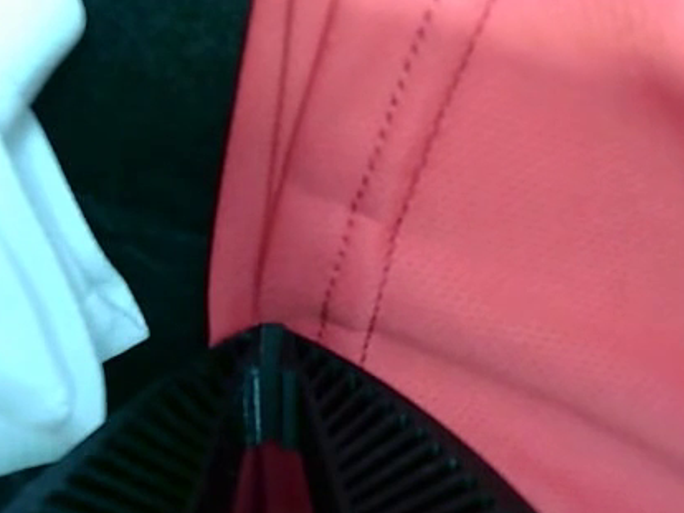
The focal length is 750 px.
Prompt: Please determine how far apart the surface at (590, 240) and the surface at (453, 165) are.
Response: 2.8 cm

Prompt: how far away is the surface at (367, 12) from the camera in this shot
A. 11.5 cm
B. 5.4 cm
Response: A. 11.5 cm

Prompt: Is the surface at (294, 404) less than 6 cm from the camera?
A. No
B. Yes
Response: A. No

